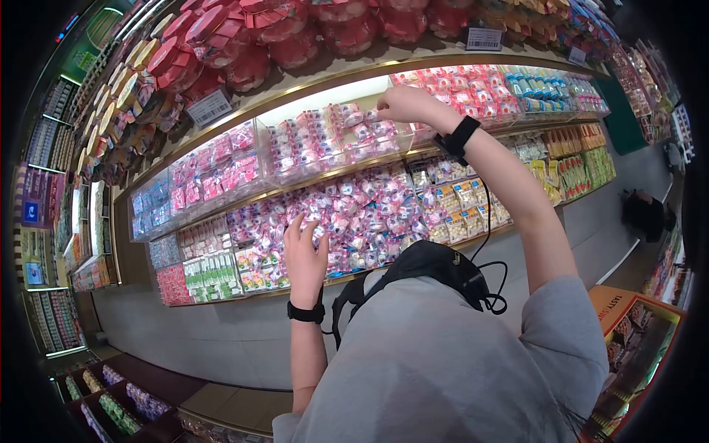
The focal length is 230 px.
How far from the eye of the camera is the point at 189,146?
37.0 centimetres

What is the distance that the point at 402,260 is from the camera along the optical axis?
43.4cm

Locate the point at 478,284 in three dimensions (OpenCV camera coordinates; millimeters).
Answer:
(238, 133, 375)

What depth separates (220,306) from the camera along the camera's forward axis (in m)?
1.394

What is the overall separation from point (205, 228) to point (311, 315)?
678 millimetres

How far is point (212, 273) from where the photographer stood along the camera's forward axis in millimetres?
710

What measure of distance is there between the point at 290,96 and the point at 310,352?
443 millimetres

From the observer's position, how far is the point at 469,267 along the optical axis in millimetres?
400

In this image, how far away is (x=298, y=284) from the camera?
33.7 cm

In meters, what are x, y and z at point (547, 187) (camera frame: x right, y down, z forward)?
(0.694, -0.099, 0.592)

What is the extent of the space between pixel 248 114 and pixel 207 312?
1.742 metres

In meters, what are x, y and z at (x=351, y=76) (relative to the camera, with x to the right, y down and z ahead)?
(-0.005, -0.253, 0.360)

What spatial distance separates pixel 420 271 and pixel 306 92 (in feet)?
1.250

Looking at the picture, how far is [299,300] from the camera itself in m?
0.329

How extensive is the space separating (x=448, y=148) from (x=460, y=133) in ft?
0.097

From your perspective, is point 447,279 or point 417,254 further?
point 417,254

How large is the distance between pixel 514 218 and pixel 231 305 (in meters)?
1.711

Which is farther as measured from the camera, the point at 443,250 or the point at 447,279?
the point at 443,250

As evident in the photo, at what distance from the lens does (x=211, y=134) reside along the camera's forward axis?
36.9cm

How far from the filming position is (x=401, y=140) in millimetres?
527
